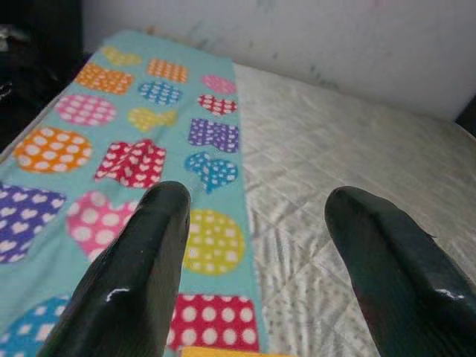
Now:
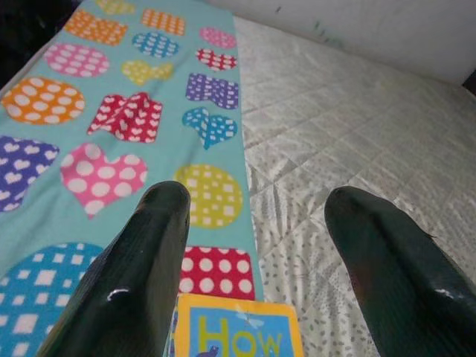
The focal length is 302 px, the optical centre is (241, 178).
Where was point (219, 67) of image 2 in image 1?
[220, 112]
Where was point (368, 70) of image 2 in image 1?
[363, 110]
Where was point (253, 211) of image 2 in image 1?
[255, 256]
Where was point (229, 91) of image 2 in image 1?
[230, 134]
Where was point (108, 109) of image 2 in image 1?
[114, 156]
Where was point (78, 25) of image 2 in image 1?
[88, 77]
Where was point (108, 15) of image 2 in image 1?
[116, 66]
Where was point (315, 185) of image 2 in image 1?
[316, 227]
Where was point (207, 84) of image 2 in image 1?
[208, 129]
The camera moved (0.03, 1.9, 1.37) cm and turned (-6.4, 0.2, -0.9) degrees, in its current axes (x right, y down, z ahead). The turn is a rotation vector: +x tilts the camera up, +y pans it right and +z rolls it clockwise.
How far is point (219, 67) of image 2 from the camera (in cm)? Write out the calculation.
In image 1: (220, 112)
Lens distortion: small
Corrected for the turn = (220, 112) rotated by (6.4, -0.2, 0.9) degrees = (220, 75)
Shift in y = 75 - 67 = 8 px, too small to triangulate
Depth by eye: about 88.3 cm
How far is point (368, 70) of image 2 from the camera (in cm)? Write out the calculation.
In image 1: (363, 110)
Lens distortion: small
Corrected for the turn = (363, 110) rotated by (6.4, -0.2, 0.9) degrees = (367, 76)
Shift in y = 76 - 70 = 6 px, too small to triangulate
Depth by eye: about 131.5 cm
